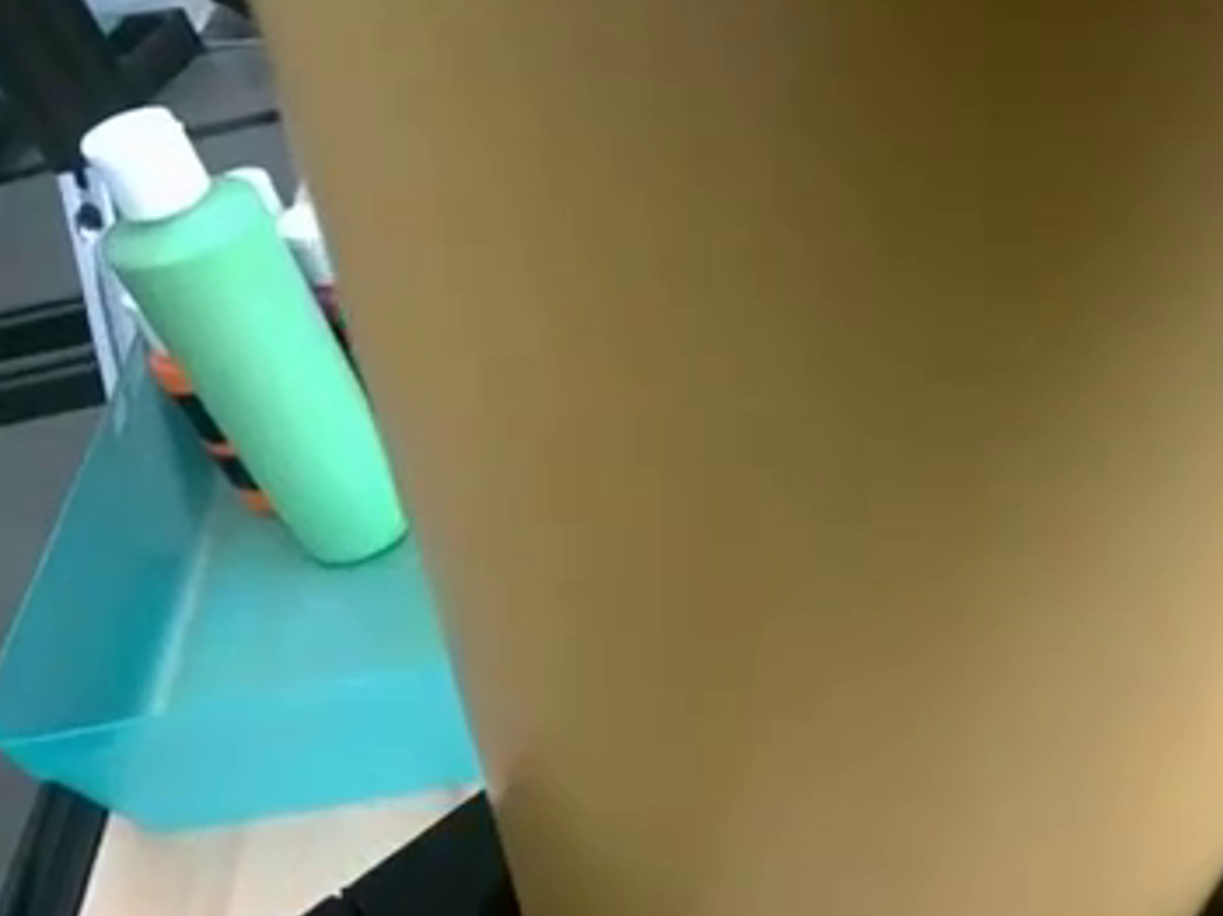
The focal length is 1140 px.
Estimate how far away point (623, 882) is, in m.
0.06
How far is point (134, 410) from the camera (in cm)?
43.2
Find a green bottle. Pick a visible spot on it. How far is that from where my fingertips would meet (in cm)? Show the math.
Where the fingertips would meet: at (835, 786), depth ~ 10.9 cm
Green bottle: at (193, 246), depth ~ 33.4 cm
Ahead = object depth - fingertip depth = 33.4 - 10.9 = 22.5 cm
Right of the fingertips ~ -16.9 cm
Down from the fingertips ~ -12.2 cm
Total distance = sqrt(ahead**2 + right**2 + down**2) = sqrt(22.5**2 + (-16.9)**2 + (-12.2)**2) = 30.7 cm
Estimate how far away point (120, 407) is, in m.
0.42
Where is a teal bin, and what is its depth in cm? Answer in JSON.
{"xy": [131, 676], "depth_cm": 39.7}
